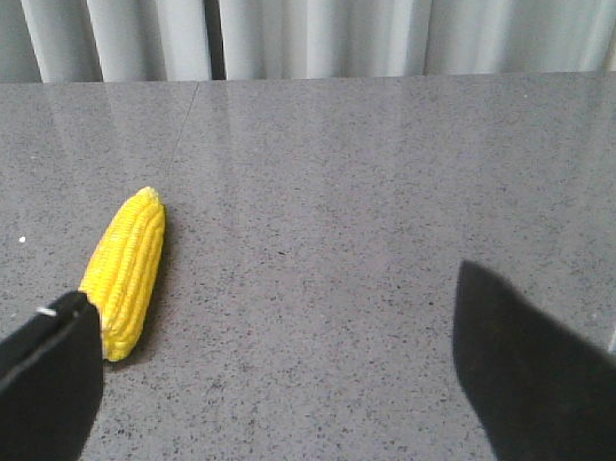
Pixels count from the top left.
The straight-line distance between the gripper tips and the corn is 30 cm.
